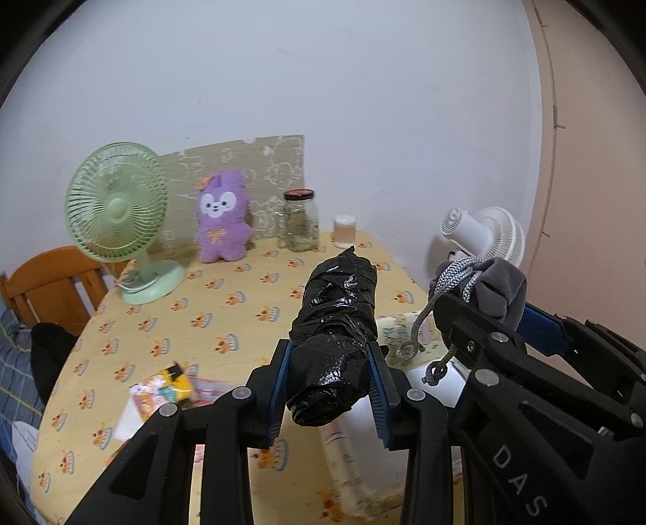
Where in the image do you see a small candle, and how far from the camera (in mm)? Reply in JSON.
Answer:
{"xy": [344, 230], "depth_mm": 590}

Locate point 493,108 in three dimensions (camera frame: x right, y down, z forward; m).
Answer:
(0.616, -0.640, 0.586)

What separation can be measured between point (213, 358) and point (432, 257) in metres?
0.80

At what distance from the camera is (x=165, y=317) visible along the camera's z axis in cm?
38.1

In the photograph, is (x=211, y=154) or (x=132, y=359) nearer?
(x=132, y=359)

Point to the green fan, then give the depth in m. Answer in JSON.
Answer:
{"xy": [117, 214], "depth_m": 0.288}

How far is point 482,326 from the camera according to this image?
0.276 ft

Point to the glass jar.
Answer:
(299, 222)

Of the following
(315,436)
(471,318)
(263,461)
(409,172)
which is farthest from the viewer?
(409,172)

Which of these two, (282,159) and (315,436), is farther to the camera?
(282,159)

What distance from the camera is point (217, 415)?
6.1 cm

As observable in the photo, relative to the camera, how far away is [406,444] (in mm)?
62

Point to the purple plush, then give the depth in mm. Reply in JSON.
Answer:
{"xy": [222, 222], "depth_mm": 520}

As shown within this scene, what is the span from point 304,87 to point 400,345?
62.2cm

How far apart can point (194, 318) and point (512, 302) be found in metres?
0.43

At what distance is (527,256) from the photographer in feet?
2.98

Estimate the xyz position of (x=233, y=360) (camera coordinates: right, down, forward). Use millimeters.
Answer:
(-125, 105, 310)

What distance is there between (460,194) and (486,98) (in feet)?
1.35

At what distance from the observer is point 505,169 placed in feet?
2.40

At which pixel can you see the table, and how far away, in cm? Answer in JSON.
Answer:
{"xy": [242, 307], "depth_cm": 41.0}

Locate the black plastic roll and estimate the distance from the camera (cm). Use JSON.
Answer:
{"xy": [335, 319], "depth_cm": 11.9}

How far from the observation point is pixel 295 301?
0.42 meters

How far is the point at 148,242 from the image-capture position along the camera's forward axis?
381 millimetres
